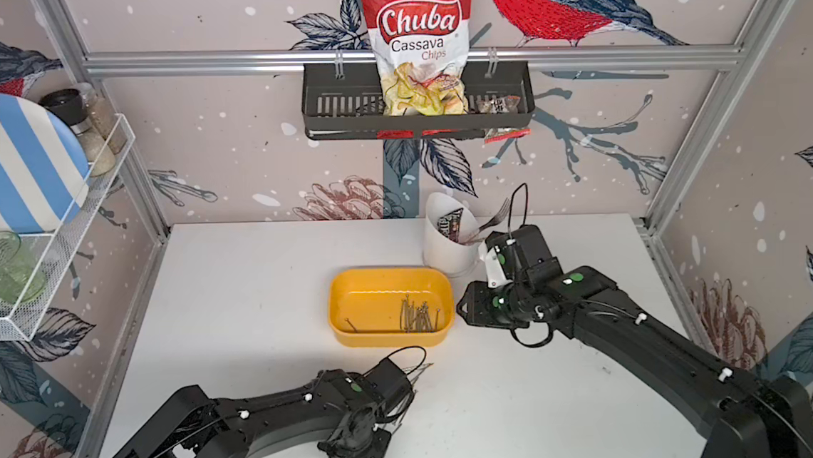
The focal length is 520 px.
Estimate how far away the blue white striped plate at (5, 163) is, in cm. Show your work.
Real size ≈ 20.9 cm
Edge pixels: (5, 91), (5, 235)
Size in the image = 235 - 91 = 144 px
Distance = focal length × real size / size in the image = 520 × 20.9 / 144 = 75.5 cm
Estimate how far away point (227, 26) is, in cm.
91.7
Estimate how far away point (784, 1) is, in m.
0.855
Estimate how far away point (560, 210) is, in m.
1.264
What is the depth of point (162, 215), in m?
1.244
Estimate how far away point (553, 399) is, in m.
0.945
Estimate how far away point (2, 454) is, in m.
0.787
